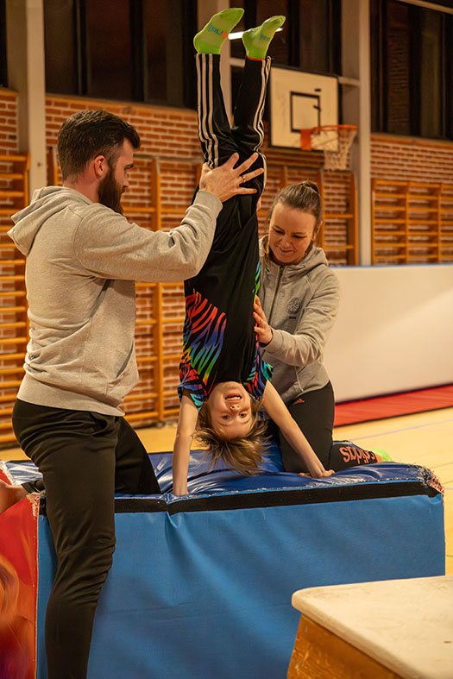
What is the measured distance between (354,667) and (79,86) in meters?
6.18

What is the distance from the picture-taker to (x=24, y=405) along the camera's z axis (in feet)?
6.78

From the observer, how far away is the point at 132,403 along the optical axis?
22.7 ft

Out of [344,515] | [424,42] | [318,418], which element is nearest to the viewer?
[344,515]

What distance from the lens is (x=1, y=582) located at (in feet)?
7.40

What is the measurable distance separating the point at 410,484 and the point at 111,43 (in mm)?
5526

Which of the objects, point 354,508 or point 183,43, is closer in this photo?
point 354,508

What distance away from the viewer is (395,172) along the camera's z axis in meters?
9.27

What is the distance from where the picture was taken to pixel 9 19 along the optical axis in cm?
603

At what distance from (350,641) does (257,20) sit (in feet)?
25.0

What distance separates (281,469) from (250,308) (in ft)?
2.25

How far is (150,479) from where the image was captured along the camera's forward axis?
8.00 ft

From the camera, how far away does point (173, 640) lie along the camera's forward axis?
2.22 metres

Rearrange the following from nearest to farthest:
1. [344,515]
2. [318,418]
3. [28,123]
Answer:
[344,515] < [318,418] < [28,123]

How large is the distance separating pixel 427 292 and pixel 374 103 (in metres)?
2.24

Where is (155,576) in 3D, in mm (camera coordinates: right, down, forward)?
(-189, 632, 2203)

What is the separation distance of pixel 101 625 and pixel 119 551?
0.20 metres

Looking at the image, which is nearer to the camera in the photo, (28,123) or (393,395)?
(28,123)

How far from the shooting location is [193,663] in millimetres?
2246

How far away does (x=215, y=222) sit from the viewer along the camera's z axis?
7.07 ft

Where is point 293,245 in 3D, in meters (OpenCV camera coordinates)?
(0.24, -0.33, 2.90)

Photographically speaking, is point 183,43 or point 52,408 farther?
point 183,43

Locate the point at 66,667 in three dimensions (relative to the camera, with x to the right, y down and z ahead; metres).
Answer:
(-0.37, 0.77, 1.93)
